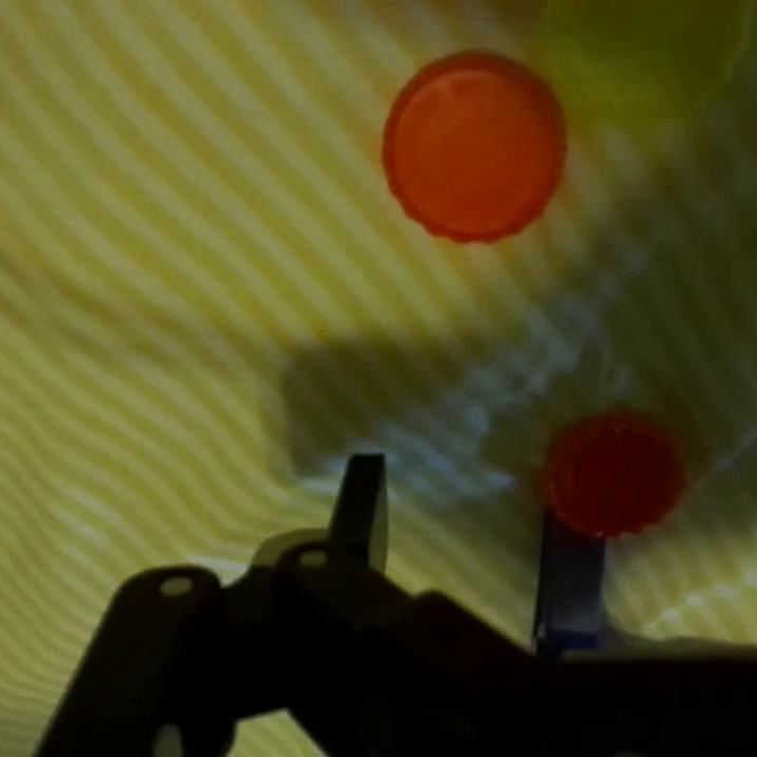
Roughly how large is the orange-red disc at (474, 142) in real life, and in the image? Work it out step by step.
Physical size ≈ 3.2 cm
Edges: (474, 52), (474, 242)
Size in the image = 242 − 52 = 190 px
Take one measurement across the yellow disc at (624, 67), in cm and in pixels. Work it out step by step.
Physical size ≈ 2.9 cm
Edges: (546, 67), (731, 67)
Size in the image = 731 − 546 = 185 px
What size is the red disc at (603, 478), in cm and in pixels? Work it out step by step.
Physical size ≈ 3.2 cm
Edges: (545, 502), (676, 450)
Size in the image = √((676 − 545)² + (502 − 450)²) = 141 px
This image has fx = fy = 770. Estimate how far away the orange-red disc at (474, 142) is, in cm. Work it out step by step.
Depth = focal length × physical size / size in the image = 770 × 3.2 / 190 = 13.0 cm
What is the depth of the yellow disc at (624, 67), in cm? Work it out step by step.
Depth = focal length × physical size / size in the image = 770 × 2.9 / 185 = 12.1 cm
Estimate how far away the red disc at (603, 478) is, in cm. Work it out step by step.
Depth = focal length × physical size / size in the image = 770 × 3.2 / 141 = 17.5 cm
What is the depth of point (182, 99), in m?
0.137
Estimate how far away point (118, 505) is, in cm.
19.1
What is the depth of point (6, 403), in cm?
17.7
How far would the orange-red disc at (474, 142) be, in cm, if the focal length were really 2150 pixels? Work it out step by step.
Depth = focal length × physical size / size in the image = 2150 × 3.2 / 190 = 36.2 cm
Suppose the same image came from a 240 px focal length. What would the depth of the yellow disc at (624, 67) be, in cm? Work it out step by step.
Depth = focal length × physical size / size in the image = 240 × 2.9 / 185 = 3.8 cm
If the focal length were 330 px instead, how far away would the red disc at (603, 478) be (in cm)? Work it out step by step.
Depth = focal length × physical size / size in the image = 330 × 3.2 / 141 = 7.5 cm
